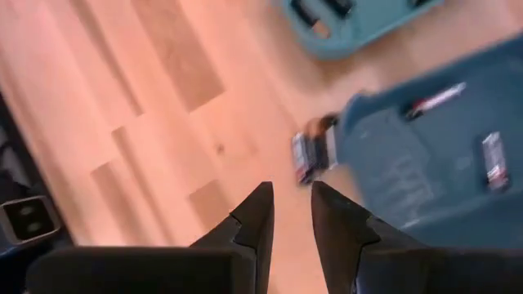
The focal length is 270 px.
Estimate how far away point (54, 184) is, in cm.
29.7
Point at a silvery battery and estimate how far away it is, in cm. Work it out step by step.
Position in the image: (498, 179)
Edges: (491, 133), (499, 190)
Size in the image = √((499 − 491)² + (190 − 133)²) = 58 px
Real size ≈ 5.0 cm
Depth = focal length × real size / size in the image = 270 × 5.0 / 58 = 23.3 cm
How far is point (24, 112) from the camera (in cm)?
30.3
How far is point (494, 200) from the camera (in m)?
0.23
